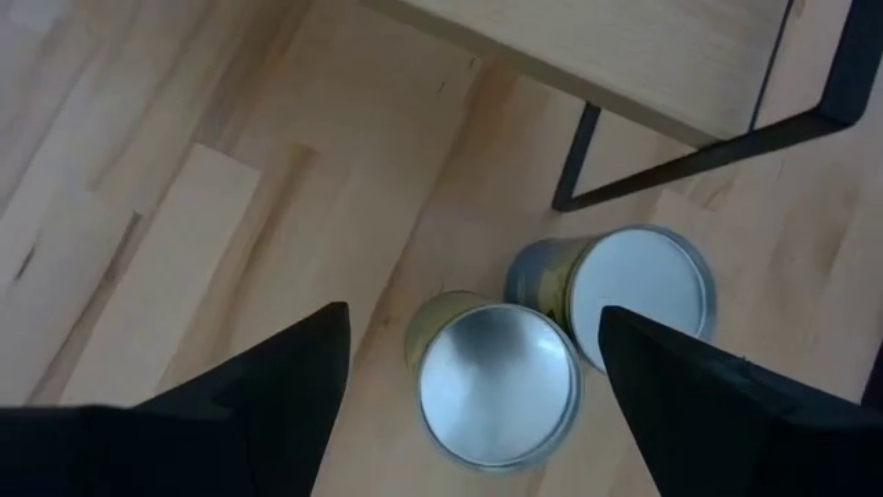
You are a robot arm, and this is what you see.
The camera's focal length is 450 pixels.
Q: Camera's-eye view: which sideways move, right or left, would carry the gripper clear of the silvery round lid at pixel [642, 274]?
A: left
Q: To come at the silvery round lid from its side facing the gripper, should you approach it from its right or left, in the camera's view?
A: left
